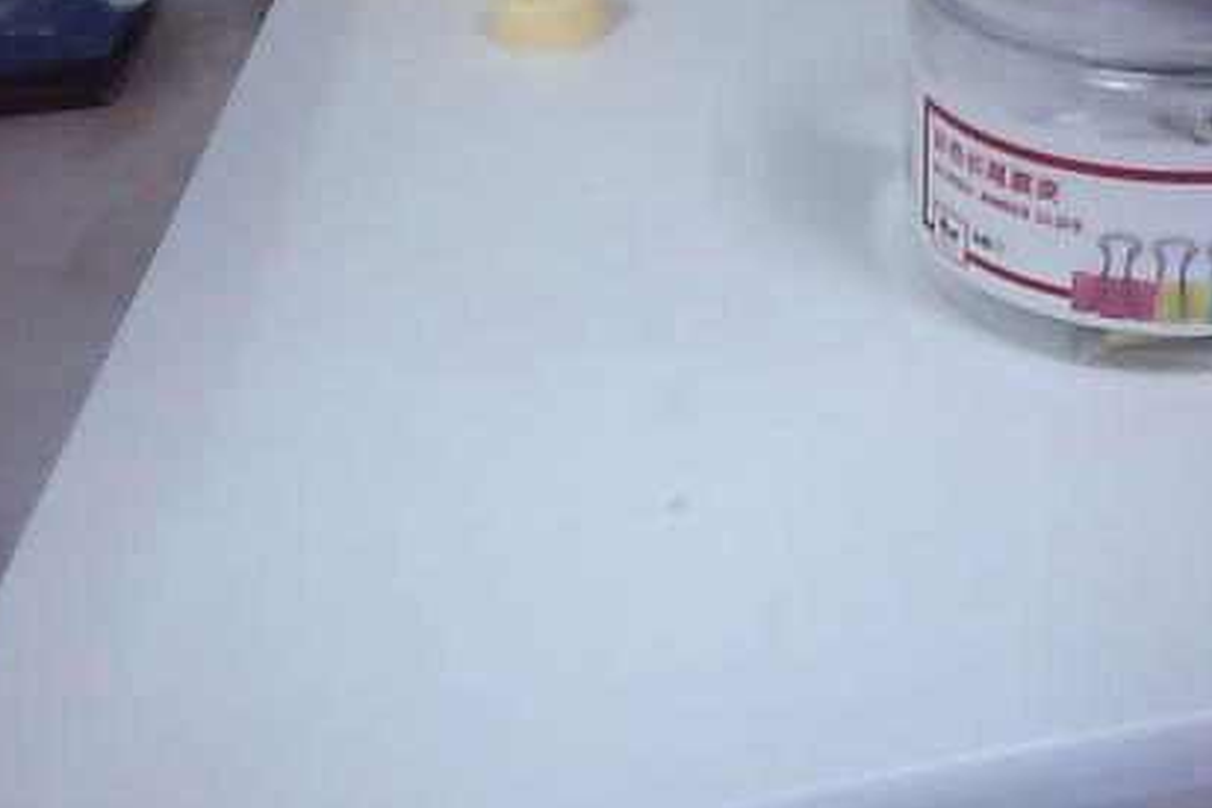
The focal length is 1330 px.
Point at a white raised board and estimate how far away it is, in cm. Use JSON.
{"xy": [617, 544], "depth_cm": 22.8}
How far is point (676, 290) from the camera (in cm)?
28.2
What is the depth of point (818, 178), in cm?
30.9
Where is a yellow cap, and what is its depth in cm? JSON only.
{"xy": [549, 4], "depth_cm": 37.1}
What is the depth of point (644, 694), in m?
0.20
